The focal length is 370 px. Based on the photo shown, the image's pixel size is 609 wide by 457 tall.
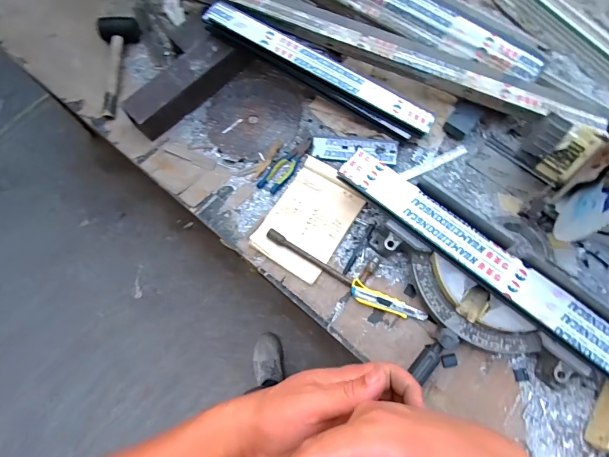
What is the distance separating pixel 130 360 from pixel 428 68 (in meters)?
1.409

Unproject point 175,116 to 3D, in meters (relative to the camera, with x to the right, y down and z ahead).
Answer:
(-0.326, -0.283, 0.924)

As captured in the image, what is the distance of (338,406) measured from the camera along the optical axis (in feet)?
0.940

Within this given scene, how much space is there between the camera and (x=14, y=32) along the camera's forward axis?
0.968m

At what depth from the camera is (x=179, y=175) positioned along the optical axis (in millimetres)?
885

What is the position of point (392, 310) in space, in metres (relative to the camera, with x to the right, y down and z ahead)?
(0.191, 0.177, 0.790)

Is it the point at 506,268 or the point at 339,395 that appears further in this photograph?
the point at 506,268

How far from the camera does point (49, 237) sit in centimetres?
153.5

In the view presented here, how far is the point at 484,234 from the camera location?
2.399 feet

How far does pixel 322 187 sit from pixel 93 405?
3.963 feet

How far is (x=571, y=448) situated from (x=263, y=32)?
1.104 metres

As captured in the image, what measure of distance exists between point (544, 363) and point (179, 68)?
1047 millimetres

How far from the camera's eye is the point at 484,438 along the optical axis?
252mm

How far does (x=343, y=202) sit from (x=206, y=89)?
1.520 ft

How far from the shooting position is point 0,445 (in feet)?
4.372

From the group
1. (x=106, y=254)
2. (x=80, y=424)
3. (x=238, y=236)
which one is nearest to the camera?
(x=238, y=236)

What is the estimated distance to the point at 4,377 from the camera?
4.637 feet

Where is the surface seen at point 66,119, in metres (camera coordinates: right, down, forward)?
(-1.080, -0.496, 1.660)

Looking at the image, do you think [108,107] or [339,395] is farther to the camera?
[108,107]

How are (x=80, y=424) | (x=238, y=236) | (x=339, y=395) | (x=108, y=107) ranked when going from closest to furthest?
(x=339, y=395) < (x=238, y=236) < (x=108, y=107) < (x=80, y=424)

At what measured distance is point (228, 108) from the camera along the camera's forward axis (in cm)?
98.5

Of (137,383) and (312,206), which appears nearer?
(312,206)

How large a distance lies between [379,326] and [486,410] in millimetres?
261
